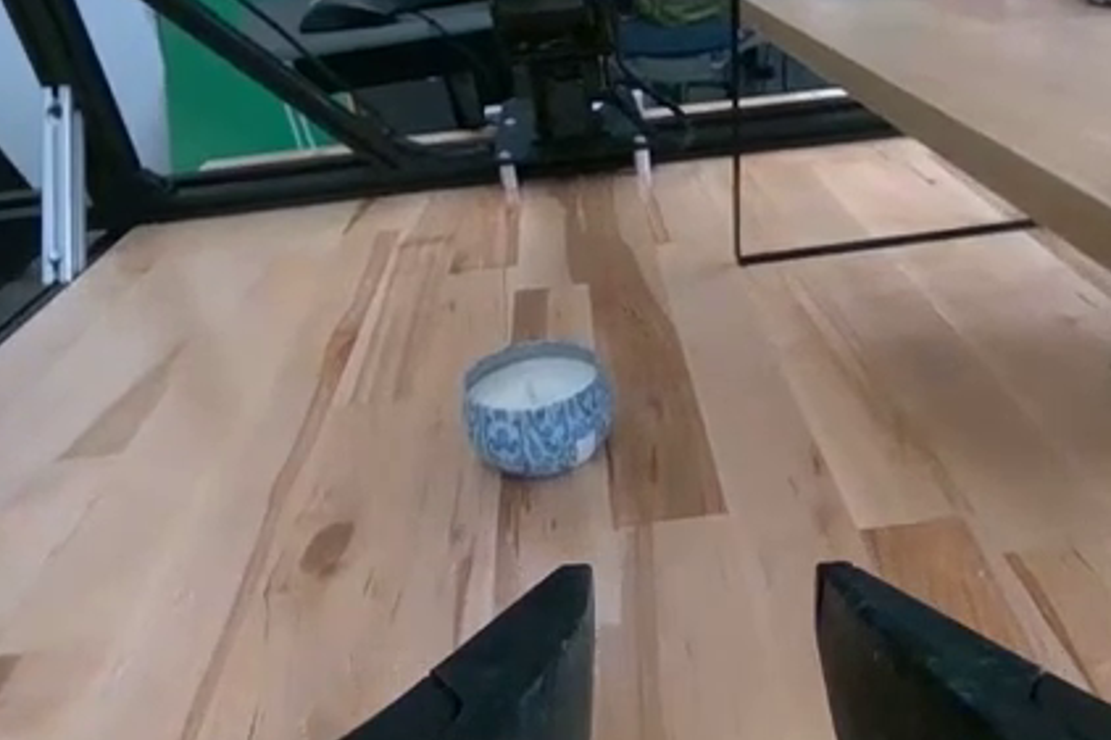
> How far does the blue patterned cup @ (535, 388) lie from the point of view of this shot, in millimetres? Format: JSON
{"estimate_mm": 356}
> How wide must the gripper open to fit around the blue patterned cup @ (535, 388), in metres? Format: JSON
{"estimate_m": 0.060}
